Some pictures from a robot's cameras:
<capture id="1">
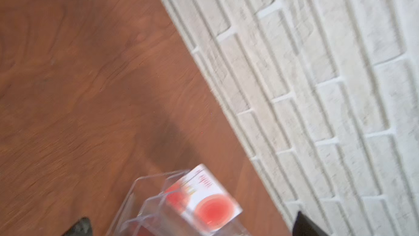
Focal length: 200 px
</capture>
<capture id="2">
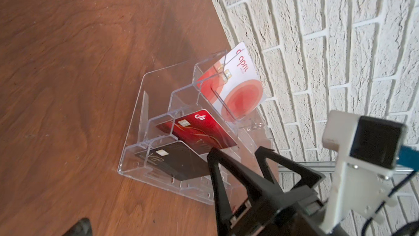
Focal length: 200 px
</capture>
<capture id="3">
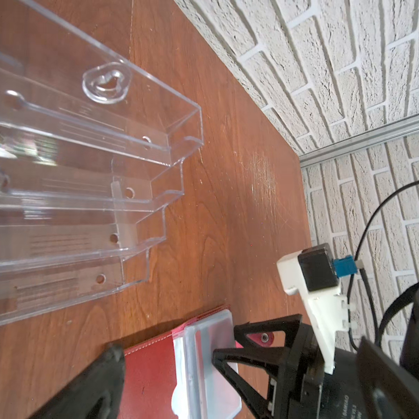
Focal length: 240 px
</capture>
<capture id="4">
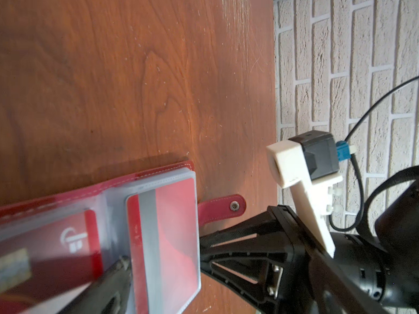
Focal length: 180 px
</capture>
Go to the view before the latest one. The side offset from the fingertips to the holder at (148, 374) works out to 2.8 inches to the left.
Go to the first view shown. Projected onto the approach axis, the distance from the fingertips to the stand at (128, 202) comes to 5.2 inches.
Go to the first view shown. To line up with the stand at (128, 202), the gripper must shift left.
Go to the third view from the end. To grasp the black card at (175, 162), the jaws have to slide left.
